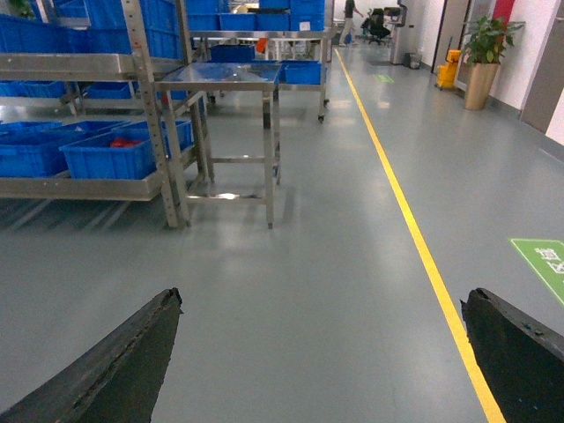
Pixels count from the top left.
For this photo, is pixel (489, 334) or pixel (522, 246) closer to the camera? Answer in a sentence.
The closer one is pixel (489, 334).
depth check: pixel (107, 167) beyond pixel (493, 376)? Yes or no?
yes
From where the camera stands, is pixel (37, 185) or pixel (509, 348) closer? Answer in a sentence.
Pixel (509, 348) is in front.
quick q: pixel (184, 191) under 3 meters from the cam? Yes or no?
yes
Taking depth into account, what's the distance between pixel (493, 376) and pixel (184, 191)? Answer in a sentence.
That's roughly 1.91 meters.
